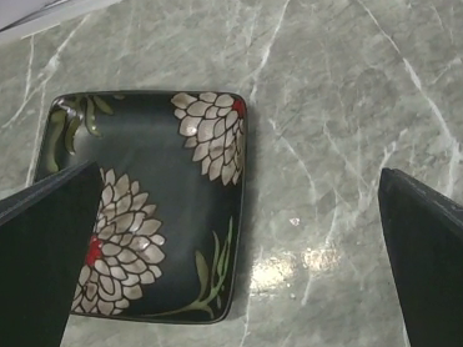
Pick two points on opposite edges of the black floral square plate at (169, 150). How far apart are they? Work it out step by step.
Real size: about 19.4 cm
Edges: (133, 318), (143, 91)
Size in the image = sqrt((143 - 133)^2 + (318 - 91)^2) = 227 px
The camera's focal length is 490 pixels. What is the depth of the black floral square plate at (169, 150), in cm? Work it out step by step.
Distance from the camera = focal length * real size / size in the image = 490 * 19.4 / 227 = 41.9 cm
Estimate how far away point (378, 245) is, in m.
0.394
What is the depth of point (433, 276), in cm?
10.4
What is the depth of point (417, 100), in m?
0.424
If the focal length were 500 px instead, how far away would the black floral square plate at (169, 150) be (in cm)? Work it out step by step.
Distance from the camera = focal length * real size / size in the image = 500 * 19.4 / 227 = 42.7 cm
